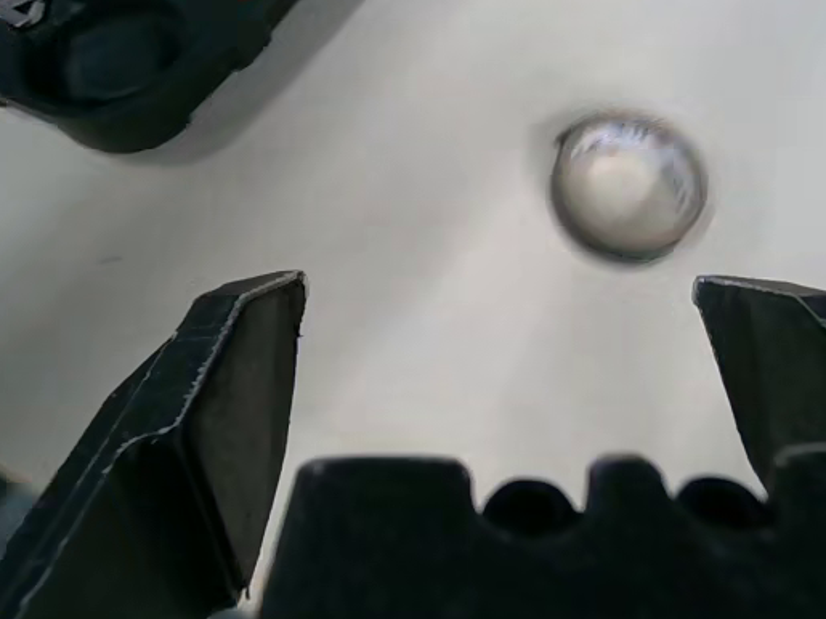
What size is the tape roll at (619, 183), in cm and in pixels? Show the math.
Physical size ~ 5.1 cm
Opposite edges: (555, 162), (701, 211)
Size in the image = sqrt((701 - 555)**2 + (211 - 162)**2) = 154 px
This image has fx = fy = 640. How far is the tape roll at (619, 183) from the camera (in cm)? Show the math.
Distance = focal length * physical size / size in the image = 640 * 5.1 / 154 = 21.2 cm
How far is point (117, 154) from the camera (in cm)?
22.7
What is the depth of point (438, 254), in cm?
21.5
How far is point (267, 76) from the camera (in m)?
0.24
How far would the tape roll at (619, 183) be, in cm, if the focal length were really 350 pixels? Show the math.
Distance = focal length * physical size / size in the image = 350 * 5.1 / 154 = 11.6 cm
